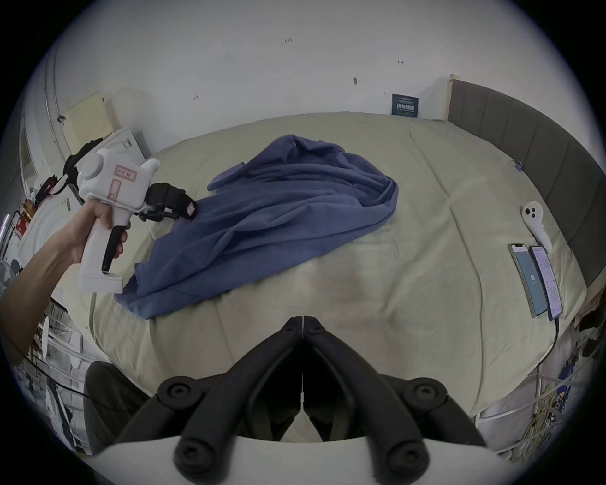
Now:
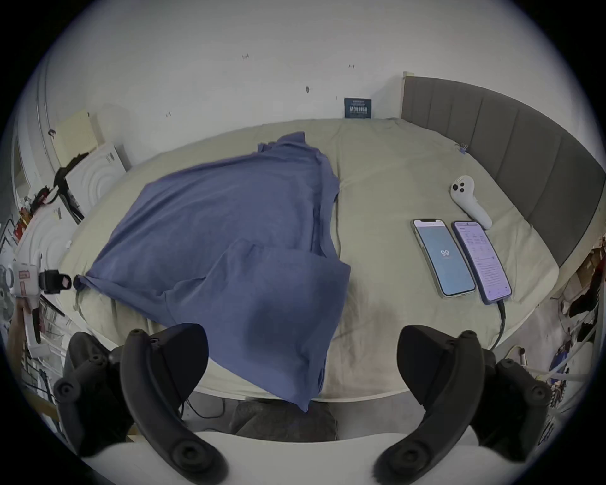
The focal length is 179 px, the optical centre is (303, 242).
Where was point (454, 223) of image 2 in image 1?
[531, 248]
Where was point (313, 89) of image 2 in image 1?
[361, 81]
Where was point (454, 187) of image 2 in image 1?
[527, 211]
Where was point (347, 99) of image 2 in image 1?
[395, 96]
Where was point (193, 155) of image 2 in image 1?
[235, 141]
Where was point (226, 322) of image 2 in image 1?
hidden
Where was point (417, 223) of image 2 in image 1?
[513, 248]
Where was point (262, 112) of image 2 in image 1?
[305, 101]
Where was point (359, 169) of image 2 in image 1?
[456, 182]
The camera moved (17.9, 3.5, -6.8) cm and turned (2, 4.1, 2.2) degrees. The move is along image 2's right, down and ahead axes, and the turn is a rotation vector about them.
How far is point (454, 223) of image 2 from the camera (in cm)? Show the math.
Same point in image 1: (531, 248)
Lens distortion: too large to triangulate
Depth by eye ~ 25.3 cm
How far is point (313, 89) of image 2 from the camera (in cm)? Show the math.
Same point in image 1: (361, 81)
Lens distortion: too large to triangulate
Depth by eye ~ 81.6 cm
